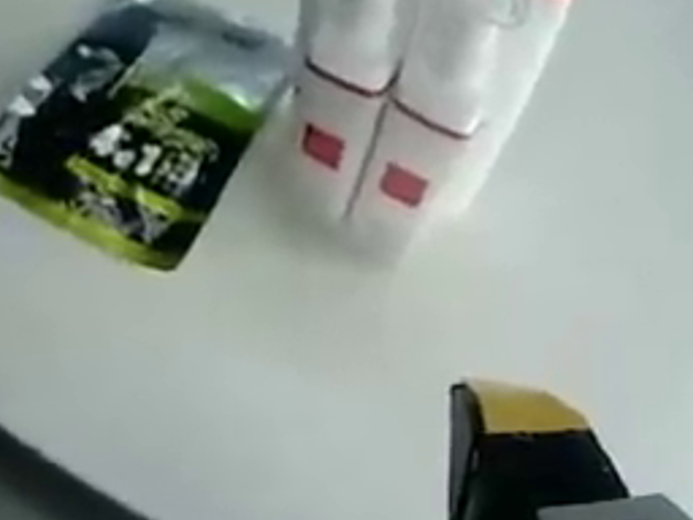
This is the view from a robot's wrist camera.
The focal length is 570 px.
the surface at x=52, y=123 range from camera: 23.5 cm
3D dist the surface at x=101, y=505 to the surface at x=266, y=88: 20.1 cm
depth reading for the surface at x=610, y=272: 26.0 cm
range delta the surface at x=518, y=277 minus the surface at x=415, y=36: 9.7 cm
Euclidean distance the surface at x=415, y=36 to the surface at x=518, y=277: 13.1 cm
the surface at x=537, y=112 or the surface at x=101, y=505 farther away: the surface at x=537, y=112
distance from the surface at x=52, y=123 to the surface at x=610, y=272: 27.6 cm
the surface at x=266, y=88 z-depth: 27.1 cm
